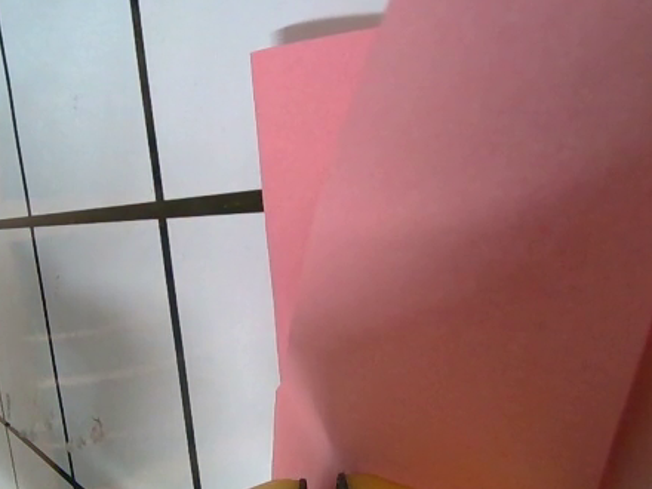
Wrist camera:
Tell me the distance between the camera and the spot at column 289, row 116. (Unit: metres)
0.091
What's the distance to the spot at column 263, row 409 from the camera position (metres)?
0.113
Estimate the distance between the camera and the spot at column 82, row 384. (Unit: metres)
0.190
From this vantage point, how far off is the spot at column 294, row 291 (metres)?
0.095
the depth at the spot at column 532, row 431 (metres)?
0.068
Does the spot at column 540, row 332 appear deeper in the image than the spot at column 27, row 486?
no
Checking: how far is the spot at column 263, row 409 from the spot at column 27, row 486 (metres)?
0.226
